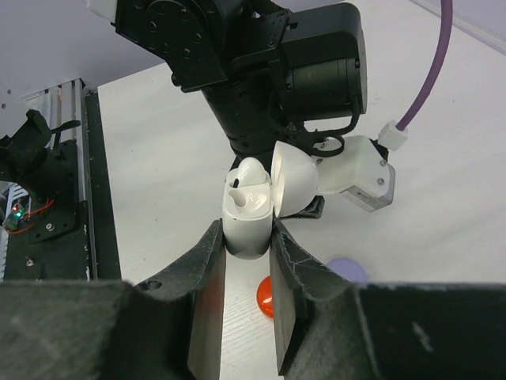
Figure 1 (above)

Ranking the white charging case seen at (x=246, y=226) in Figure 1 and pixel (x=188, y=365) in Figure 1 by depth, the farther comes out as the white charging case seen at (x=246, y=226) in Figure 1.
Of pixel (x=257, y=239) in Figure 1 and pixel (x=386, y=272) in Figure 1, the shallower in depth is pixel (x=257, y=239) in Figure 1.
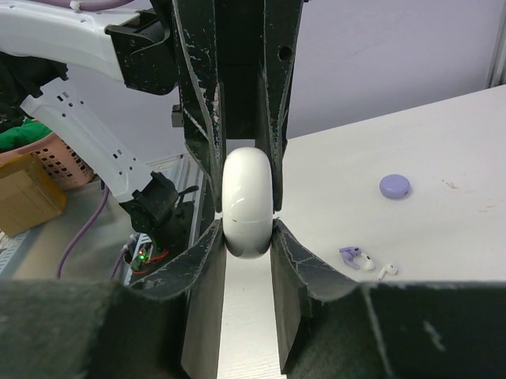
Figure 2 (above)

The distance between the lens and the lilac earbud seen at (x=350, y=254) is 469 millimeters.
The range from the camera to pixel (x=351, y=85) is 731 millimeters.
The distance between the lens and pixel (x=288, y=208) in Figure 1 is 123 millimeters.
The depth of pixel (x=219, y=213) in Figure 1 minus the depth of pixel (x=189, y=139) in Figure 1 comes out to -93 millimeters.
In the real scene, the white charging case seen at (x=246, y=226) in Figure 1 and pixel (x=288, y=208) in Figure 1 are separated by 20 millimeters, point to point.
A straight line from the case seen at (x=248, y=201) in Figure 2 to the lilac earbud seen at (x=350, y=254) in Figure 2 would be 396 millimeters long.
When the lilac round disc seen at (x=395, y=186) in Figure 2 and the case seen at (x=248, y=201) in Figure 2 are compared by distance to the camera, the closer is the case.
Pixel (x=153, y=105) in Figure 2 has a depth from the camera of 754 millimeters.
